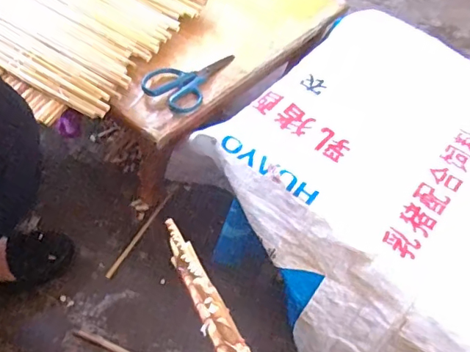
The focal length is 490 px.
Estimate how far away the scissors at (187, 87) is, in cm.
80.9
